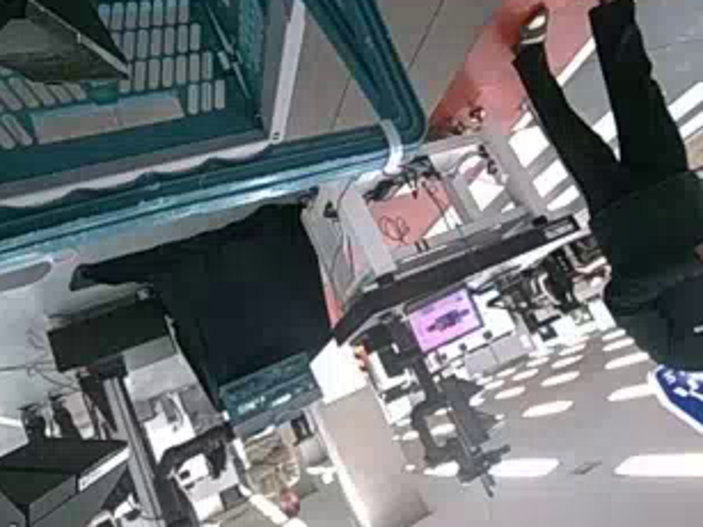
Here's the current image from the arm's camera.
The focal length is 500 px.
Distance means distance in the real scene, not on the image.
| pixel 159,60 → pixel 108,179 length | 0.3 feet |
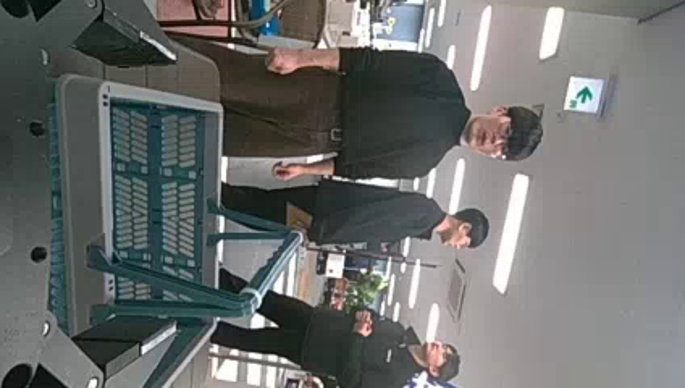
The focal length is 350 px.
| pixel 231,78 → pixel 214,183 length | 3.0 feet |
